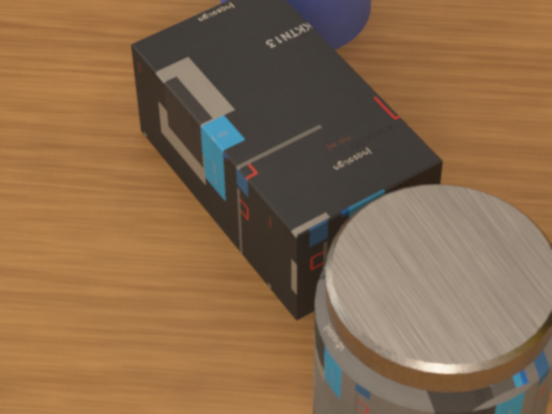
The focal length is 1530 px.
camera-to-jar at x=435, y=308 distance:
50.1 cm.
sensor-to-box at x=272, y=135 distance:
63.8 cm.
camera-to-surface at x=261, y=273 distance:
66.0 cm.
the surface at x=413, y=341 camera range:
49.3 cm.
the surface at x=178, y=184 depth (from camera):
69.8 cm.
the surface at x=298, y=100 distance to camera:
65.1 cm.
